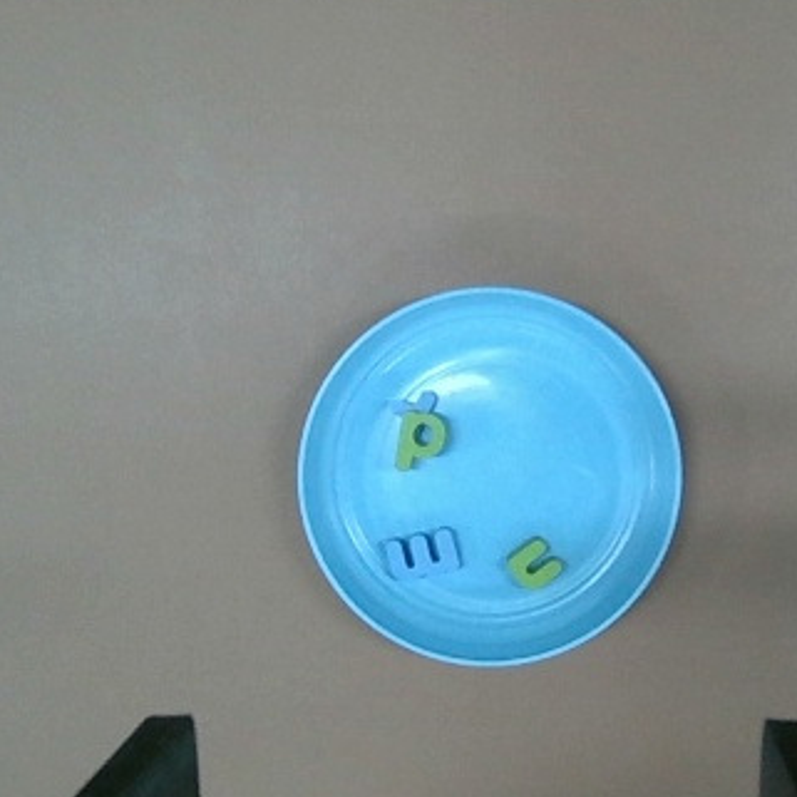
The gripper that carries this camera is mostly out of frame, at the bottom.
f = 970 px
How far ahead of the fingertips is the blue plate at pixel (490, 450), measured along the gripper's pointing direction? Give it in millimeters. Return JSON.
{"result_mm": 361}

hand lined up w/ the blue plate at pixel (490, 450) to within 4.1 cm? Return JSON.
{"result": true}

